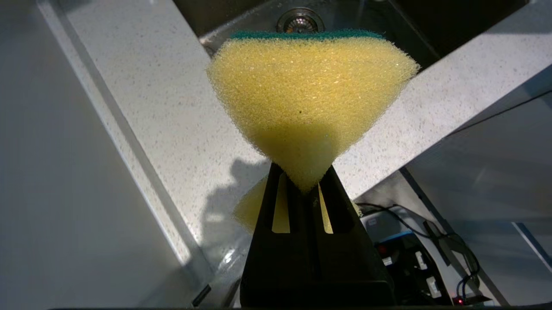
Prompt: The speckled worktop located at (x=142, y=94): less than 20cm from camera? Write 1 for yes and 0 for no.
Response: 0

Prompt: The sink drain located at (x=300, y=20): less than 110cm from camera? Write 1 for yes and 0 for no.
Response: 1

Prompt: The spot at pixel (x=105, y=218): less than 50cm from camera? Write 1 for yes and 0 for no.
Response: 1

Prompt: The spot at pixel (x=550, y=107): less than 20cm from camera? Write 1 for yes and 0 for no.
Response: 0

